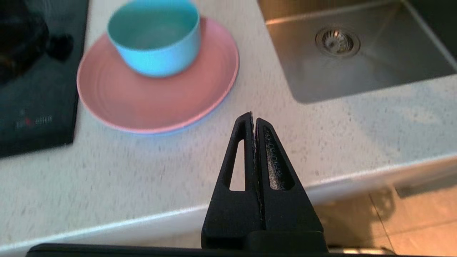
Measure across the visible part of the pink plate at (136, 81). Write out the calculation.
Physical size ≈ 19.2 cm
Opposite edges: (78, 91), (239, 66)
Size in the image = √((239 - 78)² + (91 - 66)²) = 163 px
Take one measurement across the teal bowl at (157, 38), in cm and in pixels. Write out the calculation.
Physical size ≈ 11.0 cm
Opposite edges: (109, 38), (198, 38)
Size in the image = 198 - 109 = 89 px
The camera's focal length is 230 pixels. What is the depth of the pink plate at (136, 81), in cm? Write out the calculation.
Depth = focal length × physical size / size in the image = 230 × 19.2 / 163 = 27.1 cm
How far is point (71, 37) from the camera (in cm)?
35.4
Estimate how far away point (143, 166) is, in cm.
27.6
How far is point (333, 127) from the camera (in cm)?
27.0
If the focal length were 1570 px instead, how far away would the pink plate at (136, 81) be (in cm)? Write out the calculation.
Depth = focal length × physical size / size in the image = 1570 × 19.2 / 163 = 184.9 cm
